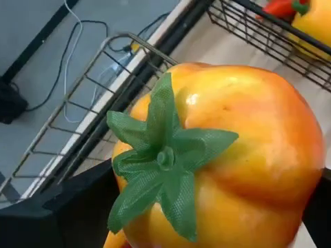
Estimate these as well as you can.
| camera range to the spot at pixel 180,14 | 31.1 centimetres |
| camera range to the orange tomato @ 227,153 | 6.4 centimetres |
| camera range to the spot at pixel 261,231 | 6.3 centimetres |
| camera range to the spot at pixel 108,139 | 33.1 centimetres |
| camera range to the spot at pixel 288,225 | 6.7 centimetres |
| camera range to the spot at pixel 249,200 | 6.4 centimetres |
